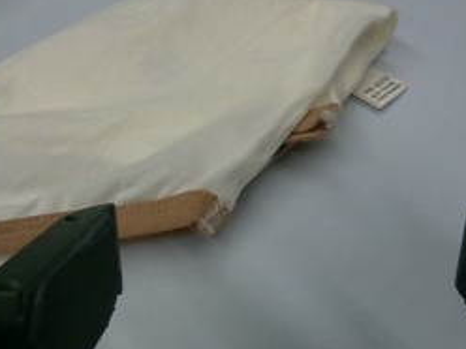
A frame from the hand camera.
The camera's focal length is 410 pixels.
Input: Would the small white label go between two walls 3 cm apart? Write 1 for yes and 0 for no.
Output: 1
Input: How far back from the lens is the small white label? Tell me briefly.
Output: About 17.9 cm from the camera.
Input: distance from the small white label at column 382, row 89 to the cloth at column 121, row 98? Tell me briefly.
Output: Just about 12.2 cm.
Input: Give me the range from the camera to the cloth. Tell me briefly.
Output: About 19.8 cm from the camera.
